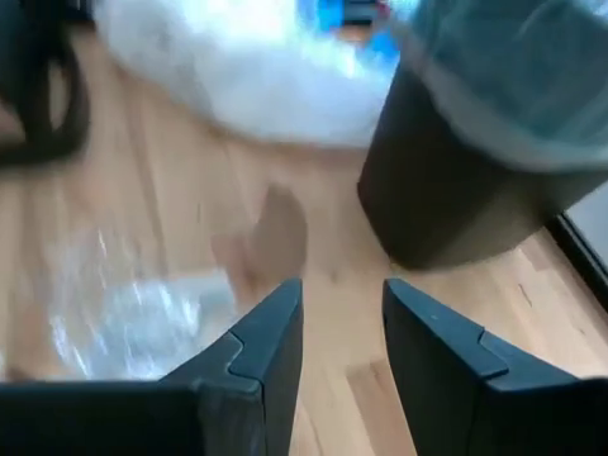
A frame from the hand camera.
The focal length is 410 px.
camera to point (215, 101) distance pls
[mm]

Approximately 473 millimetres.

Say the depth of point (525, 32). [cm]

About 21.3 centimetres.

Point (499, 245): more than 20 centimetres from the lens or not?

yes

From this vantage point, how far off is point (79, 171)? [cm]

The camera is 43.0 centimetres from point (79, 171).

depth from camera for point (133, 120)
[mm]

Depth: 481 millimetres.

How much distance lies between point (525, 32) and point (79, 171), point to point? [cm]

My estimate is 41.5 centimetres.

